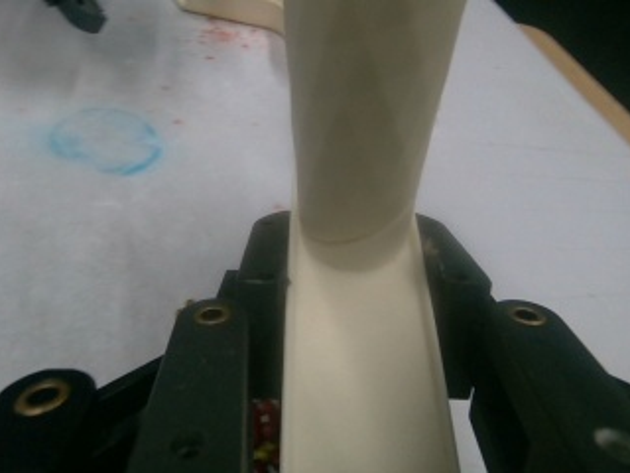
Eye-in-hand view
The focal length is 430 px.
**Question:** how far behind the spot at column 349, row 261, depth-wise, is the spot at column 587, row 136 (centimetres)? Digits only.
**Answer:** 25.3

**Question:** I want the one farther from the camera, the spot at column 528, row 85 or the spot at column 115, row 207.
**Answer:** spot at column 528, row 85

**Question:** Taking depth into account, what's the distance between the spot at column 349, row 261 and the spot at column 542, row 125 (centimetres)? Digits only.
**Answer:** 31.1

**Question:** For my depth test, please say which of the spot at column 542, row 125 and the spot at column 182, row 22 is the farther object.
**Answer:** spot at column 542, row 125

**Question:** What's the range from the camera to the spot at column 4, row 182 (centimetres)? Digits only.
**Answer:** 17.0

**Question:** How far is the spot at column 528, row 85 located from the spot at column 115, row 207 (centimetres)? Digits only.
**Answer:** 35.8

